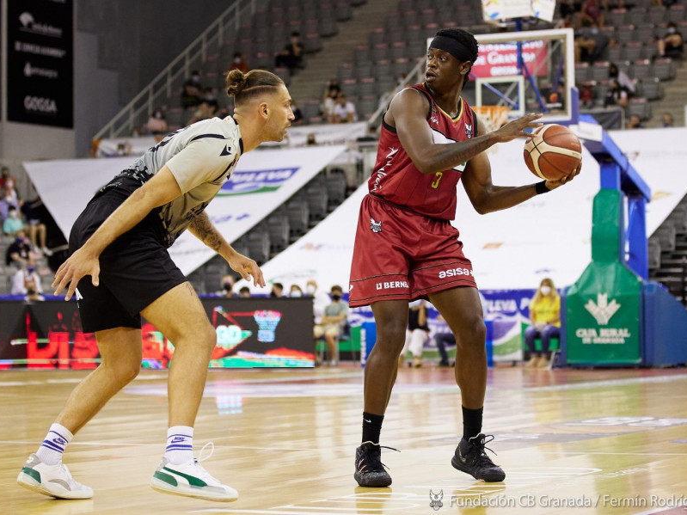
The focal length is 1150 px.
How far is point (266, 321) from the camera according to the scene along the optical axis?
17804 millimetres

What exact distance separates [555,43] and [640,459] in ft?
38.2

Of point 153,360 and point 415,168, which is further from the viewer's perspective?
point 153,360

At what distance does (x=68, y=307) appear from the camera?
58.5 ft

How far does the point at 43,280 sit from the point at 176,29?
38.0ft

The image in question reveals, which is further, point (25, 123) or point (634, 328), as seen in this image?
point (25, 123)

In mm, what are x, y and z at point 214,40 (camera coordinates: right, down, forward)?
(-3649, -6130, 32629)

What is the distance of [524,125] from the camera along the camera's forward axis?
182 inches

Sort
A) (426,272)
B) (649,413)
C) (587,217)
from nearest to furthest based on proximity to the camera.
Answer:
1. (426,272)
2. (649,413)
3. (587,217)

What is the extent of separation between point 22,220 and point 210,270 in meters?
4.71

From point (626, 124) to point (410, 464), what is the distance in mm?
19307

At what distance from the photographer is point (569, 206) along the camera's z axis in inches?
806

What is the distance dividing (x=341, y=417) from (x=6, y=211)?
17872mm

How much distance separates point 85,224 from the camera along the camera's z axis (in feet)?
15.0

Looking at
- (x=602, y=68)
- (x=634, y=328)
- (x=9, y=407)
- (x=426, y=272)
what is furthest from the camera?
(x=602, y=68)

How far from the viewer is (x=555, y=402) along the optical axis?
976 cm

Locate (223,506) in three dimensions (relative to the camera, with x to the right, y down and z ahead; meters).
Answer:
(-0.44, 0.91, 4.22)

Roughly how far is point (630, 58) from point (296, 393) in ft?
53.0

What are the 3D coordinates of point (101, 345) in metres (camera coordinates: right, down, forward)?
(-0.99, 0.36, 4.72)

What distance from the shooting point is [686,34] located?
25.8 metres

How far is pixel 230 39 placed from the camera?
3254cm

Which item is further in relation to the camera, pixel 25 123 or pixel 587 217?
pixel 25 123

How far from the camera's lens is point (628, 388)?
1182 centimetres
